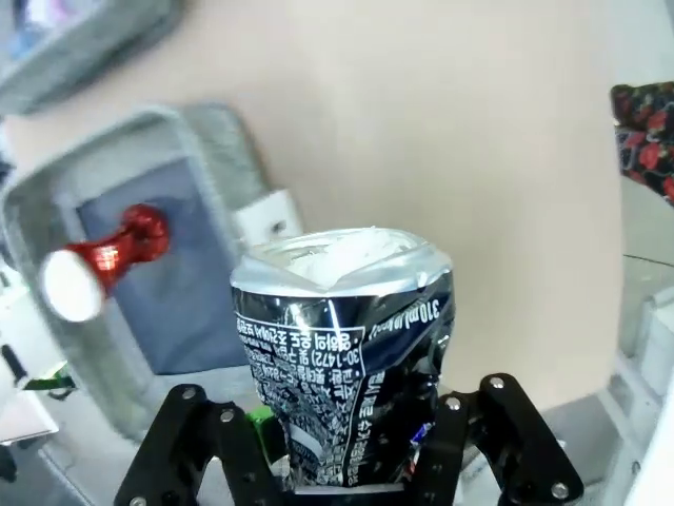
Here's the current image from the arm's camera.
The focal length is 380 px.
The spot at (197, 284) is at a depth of 33.2 centimetres.
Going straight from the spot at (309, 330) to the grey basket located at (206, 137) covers 18.8 centimetres.
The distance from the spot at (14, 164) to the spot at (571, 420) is 194.8 centimetres.
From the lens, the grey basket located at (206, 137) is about 22.7 centimetres away.
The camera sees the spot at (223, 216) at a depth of 22.5 centimetres.
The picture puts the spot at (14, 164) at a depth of 30.3 centimetres.
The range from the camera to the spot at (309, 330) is 8.3 centimetres.
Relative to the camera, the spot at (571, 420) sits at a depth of 137.9 centimetres.
